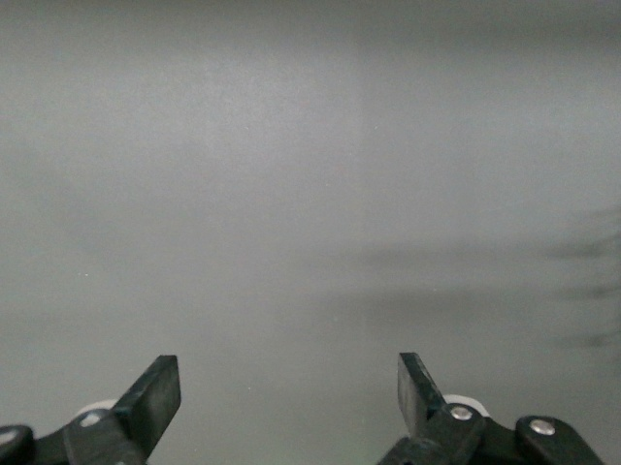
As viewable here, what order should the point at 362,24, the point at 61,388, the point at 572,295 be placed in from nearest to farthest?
the point at 362,24 → the point at 572,295 → the point at 61,388

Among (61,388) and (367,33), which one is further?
(61,388)

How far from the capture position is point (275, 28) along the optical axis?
50.5 centimetres

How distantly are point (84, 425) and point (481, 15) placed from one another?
23.63 inches

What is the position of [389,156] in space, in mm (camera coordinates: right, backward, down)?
(108, -534, -114)

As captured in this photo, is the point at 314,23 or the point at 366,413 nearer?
the point at 314,23

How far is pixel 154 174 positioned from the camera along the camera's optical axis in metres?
0.545

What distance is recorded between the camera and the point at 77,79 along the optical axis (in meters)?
0.523

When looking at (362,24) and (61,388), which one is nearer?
(362,24)

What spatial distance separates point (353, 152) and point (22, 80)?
0.476 meters

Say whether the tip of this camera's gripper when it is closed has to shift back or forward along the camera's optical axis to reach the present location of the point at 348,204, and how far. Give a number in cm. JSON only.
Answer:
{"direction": "forward", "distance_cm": 38.4}

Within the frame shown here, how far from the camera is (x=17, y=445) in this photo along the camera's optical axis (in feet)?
0.310

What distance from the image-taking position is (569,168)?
0.533 metres

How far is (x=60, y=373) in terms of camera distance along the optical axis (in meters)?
0.608

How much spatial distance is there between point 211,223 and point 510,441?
19.96 inches

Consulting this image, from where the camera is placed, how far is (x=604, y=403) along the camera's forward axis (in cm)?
60.0

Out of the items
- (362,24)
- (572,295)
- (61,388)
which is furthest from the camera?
(61,388)

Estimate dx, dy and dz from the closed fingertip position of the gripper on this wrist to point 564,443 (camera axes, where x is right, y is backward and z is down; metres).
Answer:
(0.071, 0.074, -0.012)

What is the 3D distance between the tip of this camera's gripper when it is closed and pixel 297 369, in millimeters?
460

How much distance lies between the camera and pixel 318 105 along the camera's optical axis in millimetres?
523

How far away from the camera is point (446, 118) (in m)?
0.523

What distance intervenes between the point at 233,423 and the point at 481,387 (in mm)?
409

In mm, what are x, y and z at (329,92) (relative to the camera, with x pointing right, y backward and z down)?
(22, -520, -200)

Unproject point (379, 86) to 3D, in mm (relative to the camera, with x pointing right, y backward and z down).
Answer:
(92, -517, -207)

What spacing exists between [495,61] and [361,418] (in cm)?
57.4

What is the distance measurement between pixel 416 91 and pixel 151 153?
385 millimetres

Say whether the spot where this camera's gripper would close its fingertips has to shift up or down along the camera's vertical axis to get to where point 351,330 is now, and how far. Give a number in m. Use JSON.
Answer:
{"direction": "down", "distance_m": 0.084}
